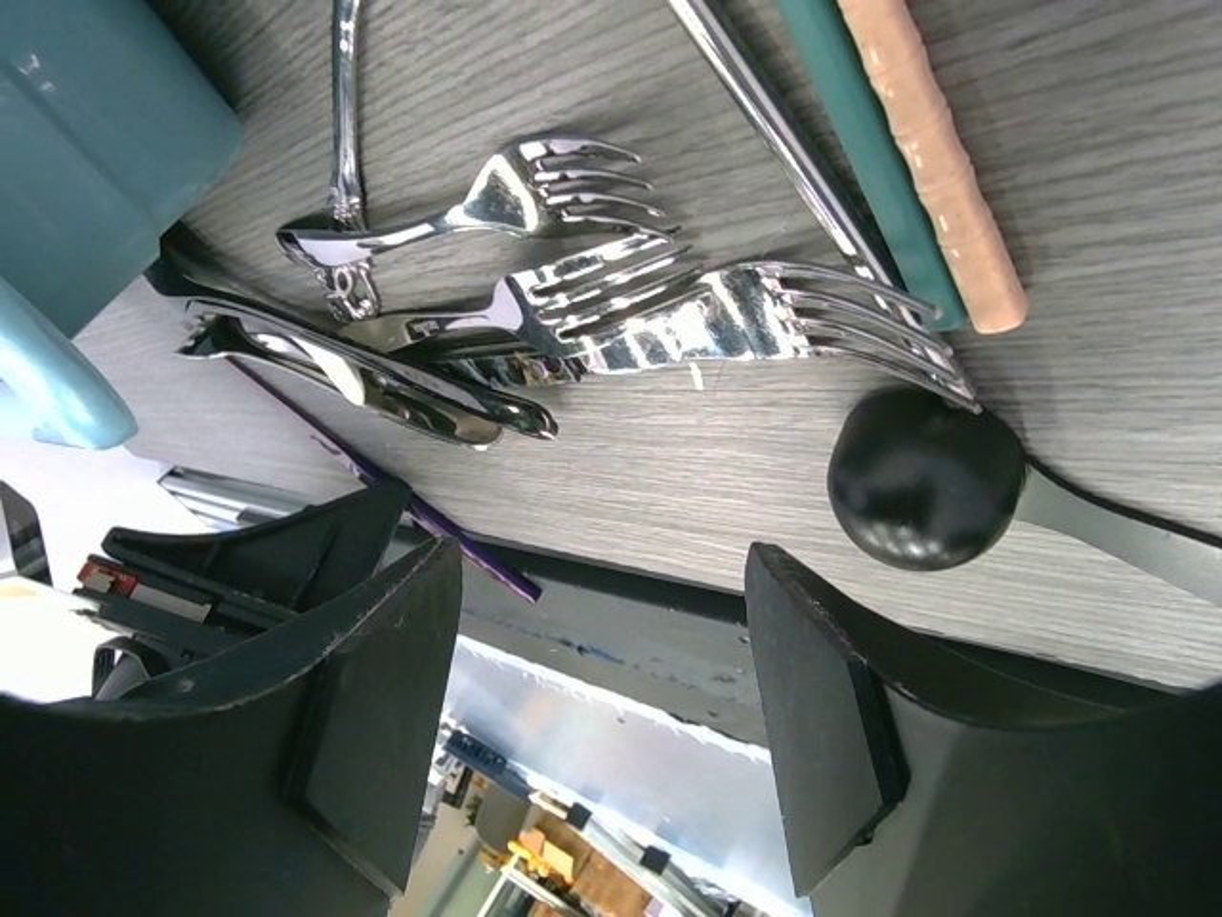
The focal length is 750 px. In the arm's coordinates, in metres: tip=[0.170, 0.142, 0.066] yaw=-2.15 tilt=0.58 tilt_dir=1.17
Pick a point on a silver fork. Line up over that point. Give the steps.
Silver fork: at (545, 186)
Where the gripper would land: (729, 371)
Error right in the picture ≈ -0.048 m
Error up in the picture ≈ 0.035 m
Picture right, in the arm's axes = (cos(yaw), sin(yaw)) = (cos(-2.15), sin(-2.15)) = (-0.547, -0.837)
Picture up, in the arm's axes = (-sin(yaw), cos(yaw)) = (0.837, -0.547)
Move = error right * picture right + error up * picture up = -0.048 * (-0.547, -0.837) + 0.035 * (0.837, -0.547) = (0.056, 0.021) m
Target = tip + move = (0.170, 0.142) + (0.056, 0.021) = (0.226, 0.163) m
Length of the move = sqrt(0.056^2 + 0.021^2) = 0.060 m
Lined up before the move (within 0.02 m)? 0.060 >= 0.02, so no
